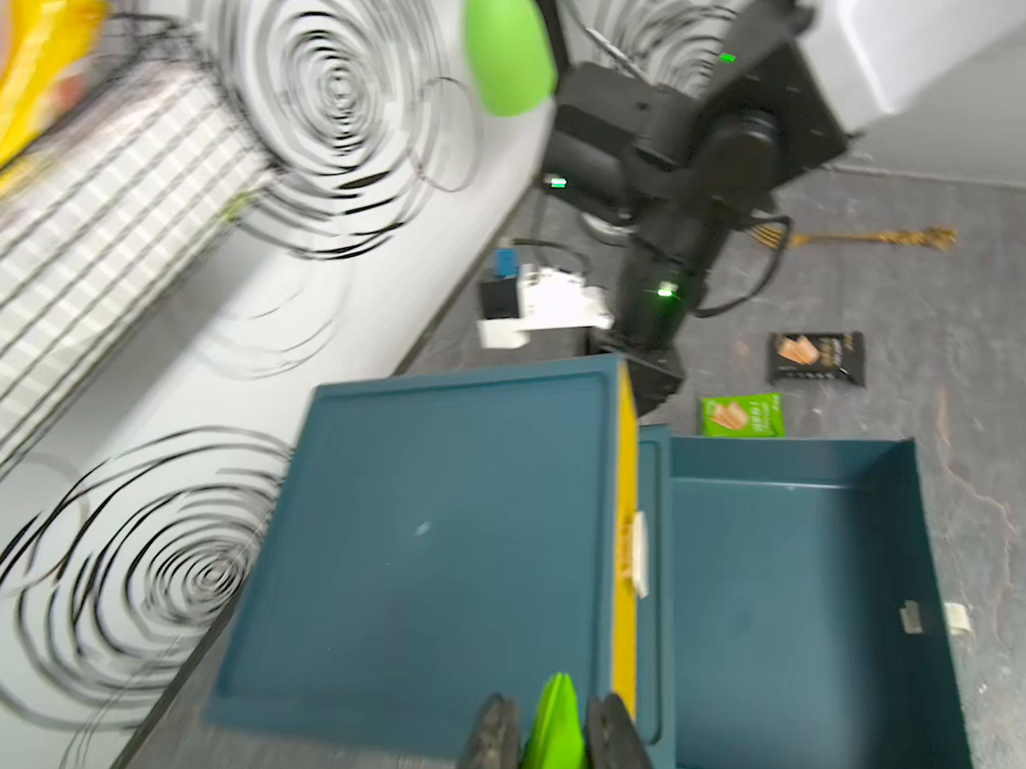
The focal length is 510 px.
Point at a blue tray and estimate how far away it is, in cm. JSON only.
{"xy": [815, 698], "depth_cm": 30.6}
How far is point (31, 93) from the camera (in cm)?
26.6
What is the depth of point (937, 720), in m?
0.26
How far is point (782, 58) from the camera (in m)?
0.21
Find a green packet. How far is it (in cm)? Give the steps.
Position in the image: (734, 417)
Endpoints: (702, 418), (781, 414)
Span in the image = √((781 − 702)² + (418 − 414)²) = 79 px
Physical span ≈ 6.9 cm
Distance from the camera = focal length × physical span / span in the image = 510 × 6.9 / 79 = 44.5 cm
